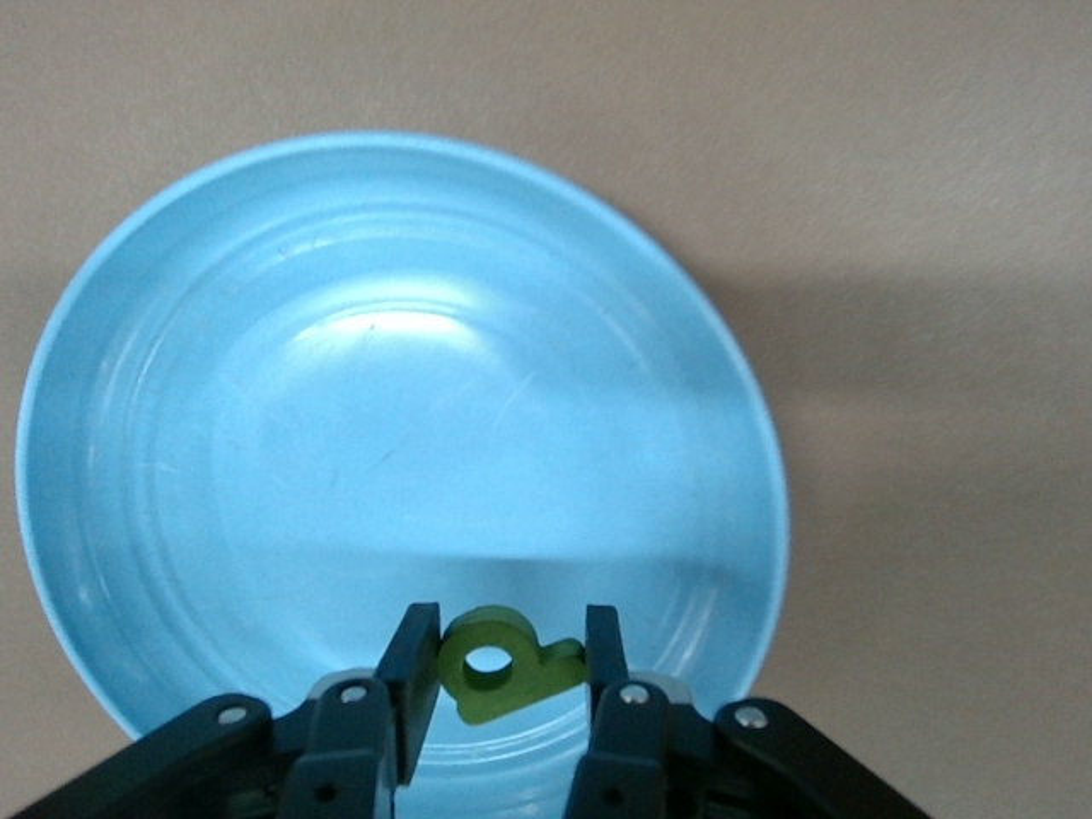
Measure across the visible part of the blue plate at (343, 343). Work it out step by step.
True size ~ 18.8 cm
Edges: (18, 443), (770, 416)
Apparent size = sqrt((770 - 18)**2 + (443 - 416)**2) = 752 px
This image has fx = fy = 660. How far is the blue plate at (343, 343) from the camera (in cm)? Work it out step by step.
Distance = focal length * true size / apparent size = 660 * 18.8 / 752 = 16.5 cm
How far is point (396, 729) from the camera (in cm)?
12.3
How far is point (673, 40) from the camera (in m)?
0.162
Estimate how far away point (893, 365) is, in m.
0.175
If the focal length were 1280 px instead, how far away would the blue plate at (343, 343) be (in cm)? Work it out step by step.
Distance = focal length * true size / apparent size = 1280 * 18.8 / 752 = 32.0 cm
